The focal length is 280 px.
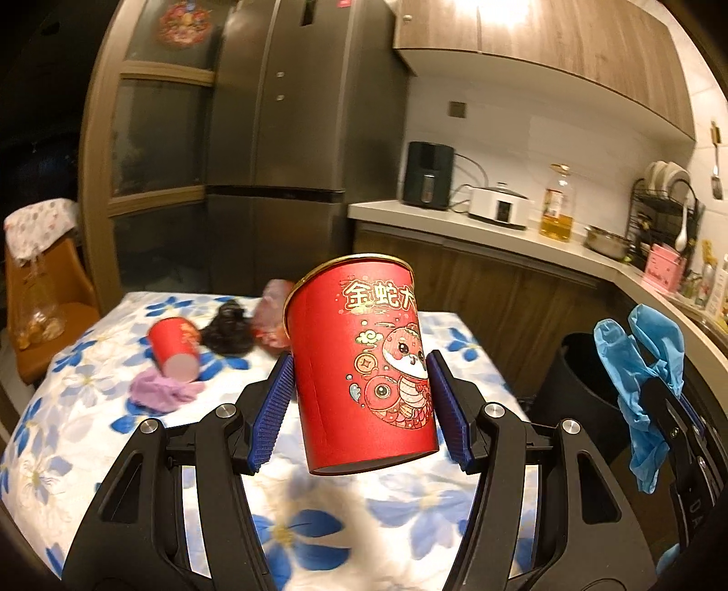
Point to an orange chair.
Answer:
[78,313]

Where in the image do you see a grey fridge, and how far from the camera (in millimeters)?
[282,137], 841 millimeters

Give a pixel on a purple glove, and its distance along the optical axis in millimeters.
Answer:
[159,389], 239 millimeters

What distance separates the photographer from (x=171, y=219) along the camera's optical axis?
1038mm

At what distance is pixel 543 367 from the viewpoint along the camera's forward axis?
0.86 m

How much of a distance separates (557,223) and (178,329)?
1.30 m

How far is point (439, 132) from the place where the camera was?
1.23 meters

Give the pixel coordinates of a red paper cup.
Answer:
(364,364)

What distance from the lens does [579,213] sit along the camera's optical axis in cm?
104.6

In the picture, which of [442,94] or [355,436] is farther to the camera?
[442,94]

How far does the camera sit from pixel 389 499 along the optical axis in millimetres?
202

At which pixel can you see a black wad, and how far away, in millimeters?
(228,332), 344 millimeters

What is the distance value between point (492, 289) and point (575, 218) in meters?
0.77

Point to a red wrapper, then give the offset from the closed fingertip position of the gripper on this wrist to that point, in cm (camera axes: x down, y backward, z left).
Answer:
[273,318], offset (0.6, -23.9, 12.0)

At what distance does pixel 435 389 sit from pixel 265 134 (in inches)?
41.31

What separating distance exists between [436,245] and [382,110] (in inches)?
24.86

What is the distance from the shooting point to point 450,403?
0.279 ft

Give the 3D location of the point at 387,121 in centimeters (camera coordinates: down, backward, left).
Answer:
(-74.7, -106.8, -12.0)

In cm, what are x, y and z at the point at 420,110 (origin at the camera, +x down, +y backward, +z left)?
(-94.7, -122.3, -31.5)

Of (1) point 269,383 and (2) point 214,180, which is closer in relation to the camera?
(1) point 269,383

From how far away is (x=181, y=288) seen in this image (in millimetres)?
1202

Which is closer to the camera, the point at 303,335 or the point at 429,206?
the point at 303,335

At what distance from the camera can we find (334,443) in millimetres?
84
